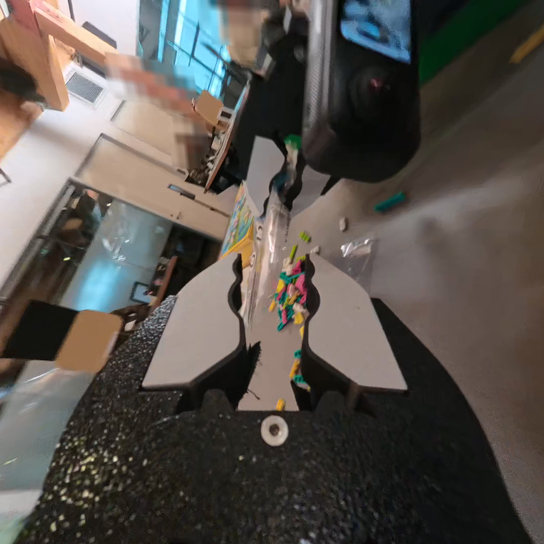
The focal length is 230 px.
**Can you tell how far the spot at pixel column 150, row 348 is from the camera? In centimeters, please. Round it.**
7

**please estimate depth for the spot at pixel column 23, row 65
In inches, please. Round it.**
114

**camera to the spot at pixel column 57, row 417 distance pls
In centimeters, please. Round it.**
279

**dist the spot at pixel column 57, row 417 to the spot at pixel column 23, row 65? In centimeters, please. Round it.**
443

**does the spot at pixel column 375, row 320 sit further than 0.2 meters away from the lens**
No.

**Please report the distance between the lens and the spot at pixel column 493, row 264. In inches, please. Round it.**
6

